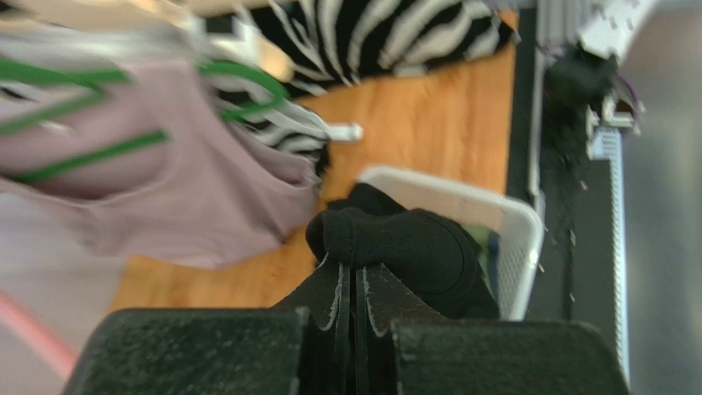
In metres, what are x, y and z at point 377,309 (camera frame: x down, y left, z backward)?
(0.023, -0.005, -0.075)

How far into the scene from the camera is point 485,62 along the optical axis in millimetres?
683

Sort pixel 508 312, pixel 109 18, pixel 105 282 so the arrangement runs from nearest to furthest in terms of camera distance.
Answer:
pixel 109 18, pixel 508 312, pixel 105 282

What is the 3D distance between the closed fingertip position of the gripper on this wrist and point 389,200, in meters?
0.406

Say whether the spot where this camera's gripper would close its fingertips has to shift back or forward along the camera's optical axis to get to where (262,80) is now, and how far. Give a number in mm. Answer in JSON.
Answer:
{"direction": "forward", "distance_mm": 136}

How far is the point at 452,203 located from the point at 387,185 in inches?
4.04

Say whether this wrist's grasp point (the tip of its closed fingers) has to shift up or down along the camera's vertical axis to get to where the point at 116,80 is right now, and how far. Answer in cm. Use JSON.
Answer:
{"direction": "up", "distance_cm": 11.0}

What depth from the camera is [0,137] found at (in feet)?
1.021

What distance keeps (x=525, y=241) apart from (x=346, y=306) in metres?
0.459

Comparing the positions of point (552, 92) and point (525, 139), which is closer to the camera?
point (552, 92)

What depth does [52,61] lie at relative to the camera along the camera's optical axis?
330 mm

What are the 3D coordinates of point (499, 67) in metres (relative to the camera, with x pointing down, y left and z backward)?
(-0.254, -0.273, -0.672)

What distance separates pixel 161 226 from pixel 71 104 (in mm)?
228

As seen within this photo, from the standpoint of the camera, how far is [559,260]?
52.7 centimetres

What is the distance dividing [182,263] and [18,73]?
357 millimetres

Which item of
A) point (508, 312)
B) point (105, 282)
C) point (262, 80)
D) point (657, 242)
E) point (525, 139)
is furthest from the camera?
point (105, 282)

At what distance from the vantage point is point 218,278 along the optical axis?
65.8cm

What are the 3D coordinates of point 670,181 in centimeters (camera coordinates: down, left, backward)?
(-3.0, -47.1, -52.7)

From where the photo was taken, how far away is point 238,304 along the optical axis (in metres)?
0.630

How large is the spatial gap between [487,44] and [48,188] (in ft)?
2.293

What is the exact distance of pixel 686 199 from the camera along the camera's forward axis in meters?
0.513

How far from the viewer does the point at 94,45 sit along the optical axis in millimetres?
335

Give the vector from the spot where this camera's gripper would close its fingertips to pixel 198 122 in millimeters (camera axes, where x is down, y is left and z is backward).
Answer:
(-87, 136, -158)

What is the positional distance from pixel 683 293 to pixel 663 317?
4.3 centimetres

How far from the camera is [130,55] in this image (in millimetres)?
349

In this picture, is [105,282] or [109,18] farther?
[105,282]

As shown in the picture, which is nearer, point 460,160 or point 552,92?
point 552,92
